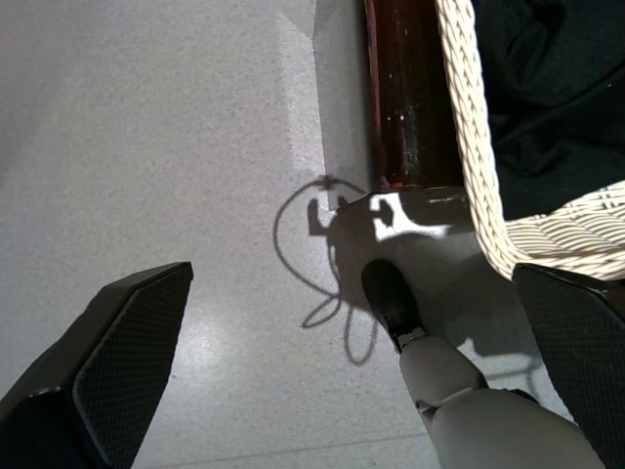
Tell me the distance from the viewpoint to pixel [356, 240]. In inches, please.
23.5 inches
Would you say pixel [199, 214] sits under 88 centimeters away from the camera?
yes
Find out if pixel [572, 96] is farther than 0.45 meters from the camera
no
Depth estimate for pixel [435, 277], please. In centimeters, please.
58.5 centimeters
